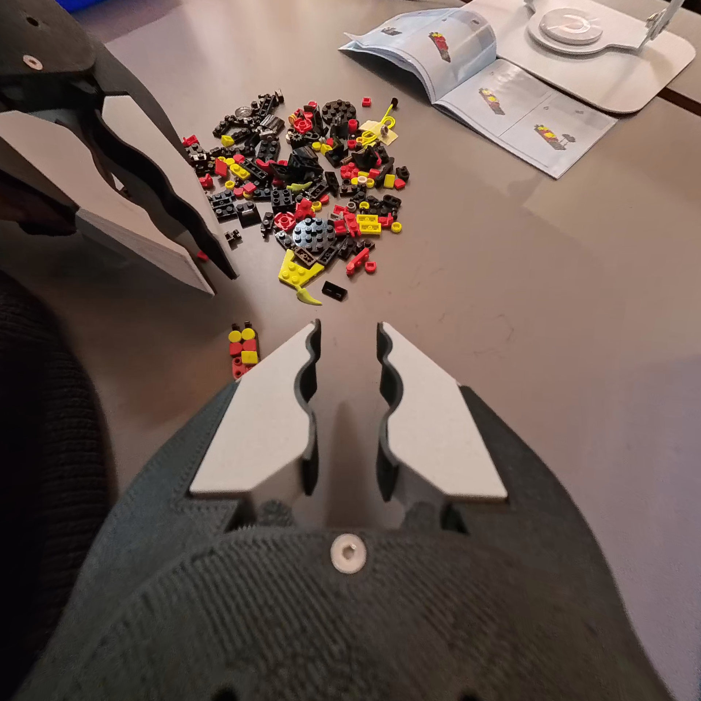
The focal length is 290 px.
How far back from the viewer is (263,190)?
237 millimetres

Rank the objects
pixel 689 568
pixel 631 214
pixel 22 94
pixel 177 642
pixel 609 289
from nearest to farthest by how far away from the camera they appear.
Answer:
pixel 177 642 < pixel 22 94 < pixel 689 568 < pixel 609 289 < pixel 631 214

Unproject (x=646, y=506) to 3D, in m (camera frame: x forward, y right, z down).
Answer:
(0.159, 0.160, 0.085)

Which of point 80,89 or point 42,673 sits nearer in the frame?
point 42,673

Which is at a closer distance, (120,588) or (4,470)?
(120,588)

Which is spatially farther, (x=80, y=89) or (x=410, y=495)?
(x=80, y=89)

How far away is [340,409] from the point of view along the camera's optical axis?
17.8cm

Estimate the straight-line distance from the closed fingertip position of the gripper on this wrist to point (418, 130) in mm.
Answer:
226

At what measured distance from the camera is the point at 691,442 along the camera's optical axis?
0.171 meters

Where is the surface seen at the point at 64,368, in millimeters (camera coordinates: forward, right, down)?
(176, -172, 11)

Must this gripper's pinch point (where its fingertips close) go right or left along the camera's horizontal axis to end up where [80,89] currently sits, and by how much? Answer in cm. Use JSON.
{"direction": "left", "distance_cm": 12.8}

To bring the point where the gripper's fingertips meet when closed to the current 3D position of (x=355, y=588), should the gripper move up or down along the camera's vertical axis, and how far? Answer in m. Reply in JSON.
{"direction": "down", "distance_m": 0.051}

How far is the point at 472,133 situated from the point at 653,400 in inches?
10.05

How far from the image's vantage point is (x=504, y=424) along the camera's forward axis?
0.079 m

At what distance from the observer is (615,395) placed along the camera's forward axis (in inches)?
7.12

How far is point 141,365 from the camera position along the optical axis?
187 millimetres

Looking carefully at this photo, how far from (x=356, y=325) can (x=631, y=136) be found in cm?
31.2

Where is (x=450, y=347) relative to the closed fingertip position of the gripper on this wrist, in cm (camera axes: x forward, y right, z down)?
(4.0, 6.6, 1.2)

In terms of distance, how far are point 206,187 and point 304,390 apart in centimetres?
22.6

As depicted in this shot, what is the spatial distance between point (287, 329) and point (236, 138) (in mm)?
191

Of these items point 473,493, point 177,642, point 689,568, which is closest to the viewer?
point 177,642

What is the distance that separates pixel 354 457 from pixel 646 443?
170 mm

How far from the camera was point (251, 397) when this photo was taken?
3.46 inches

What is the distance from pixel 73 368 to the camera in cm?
18.1

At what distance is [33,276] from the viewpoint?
0.686 ft

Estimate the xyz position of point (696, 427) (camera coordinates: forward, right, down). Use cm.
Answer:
(17.4, 20.5, 4.6)

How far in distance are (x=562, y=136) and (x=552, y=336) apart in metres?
0.204
